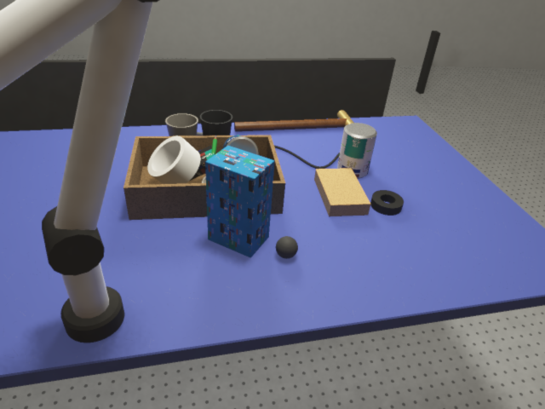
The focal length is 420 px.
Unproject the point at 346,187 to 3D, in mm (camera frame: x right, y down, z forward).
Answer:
(156, -37, 902)

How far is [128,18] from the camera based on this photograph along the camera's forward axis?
0.40 meters

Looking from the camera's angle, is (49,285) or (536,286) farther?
(536,286)

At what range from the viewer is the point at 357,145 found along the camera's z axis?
934 mm

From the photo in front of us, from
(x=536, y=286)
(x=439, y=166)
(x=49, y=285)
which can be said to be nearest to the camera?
(x=49, y=285)

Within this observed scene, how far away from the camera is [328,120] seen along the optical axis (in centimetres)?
117.9

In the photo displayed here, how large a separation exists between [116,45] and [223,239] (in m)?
0.42

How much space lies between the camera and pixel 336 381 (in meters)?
1.46

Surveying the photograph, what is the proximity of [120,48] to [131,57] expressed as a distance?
14 mm

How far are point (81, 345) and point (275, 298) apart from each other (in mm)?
289

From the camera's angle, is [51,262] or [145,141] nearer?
[51,262]

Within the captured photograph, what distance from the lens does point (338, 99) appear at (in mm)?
1463

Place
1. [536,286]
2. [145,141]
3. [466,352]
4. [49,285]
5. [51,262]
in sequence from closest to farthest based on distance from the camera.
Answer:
[51,262] < [49,285] < [536,286] < [145,141] < [466,352]

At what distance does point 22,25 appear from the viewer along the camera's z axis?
35.4cm

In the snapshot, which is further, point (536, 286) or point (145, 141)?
point (145, 141)

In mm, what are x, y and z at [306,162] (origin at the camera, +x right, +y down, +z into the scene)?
(83, -101, 1023)

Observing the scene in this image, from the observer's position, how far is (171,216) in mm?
826

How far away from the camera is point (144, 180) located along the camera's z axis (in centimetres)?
92.4

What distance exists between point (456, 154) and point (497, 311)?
514 millimetres

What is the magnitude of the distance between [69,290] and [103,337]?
8.9cm

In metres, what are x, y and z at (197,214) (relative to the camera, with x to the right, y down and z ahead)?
(-0.146, 0.019, 0.832)

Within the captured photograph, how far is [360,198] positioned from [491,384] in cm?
106.6

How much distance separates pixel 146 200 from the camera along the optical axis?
796 mm
